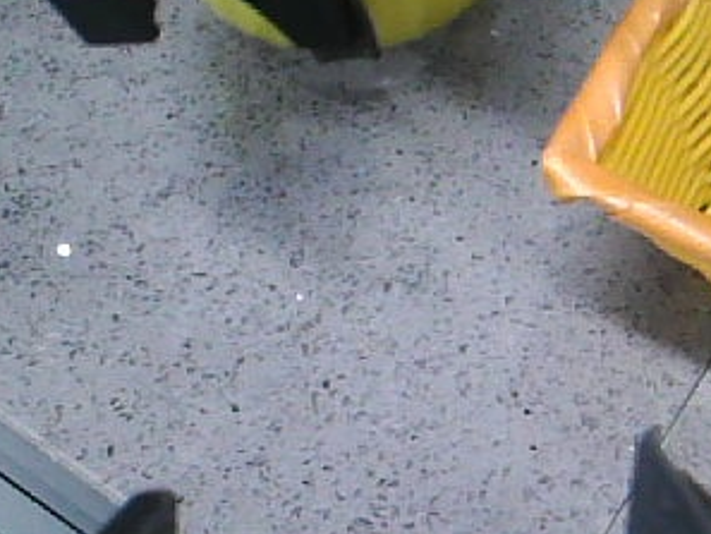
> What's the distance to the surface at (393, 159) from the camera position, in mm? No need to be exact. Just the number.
372
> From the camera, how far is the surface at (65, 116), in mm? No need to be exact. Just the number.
384
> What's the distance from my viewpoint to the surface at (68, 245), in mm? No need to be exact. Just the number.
357
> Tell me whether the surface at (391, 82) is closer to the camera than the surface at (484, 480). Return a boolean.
False
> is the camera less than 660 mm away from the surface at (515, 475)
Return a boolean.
True
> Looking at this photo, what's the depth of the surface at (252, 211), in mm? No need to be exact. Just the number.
363
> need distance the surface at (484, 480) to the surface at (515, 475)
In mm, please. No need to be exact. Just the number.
8
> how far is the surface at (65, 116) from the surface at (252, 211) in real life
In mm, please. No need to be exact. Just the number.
73
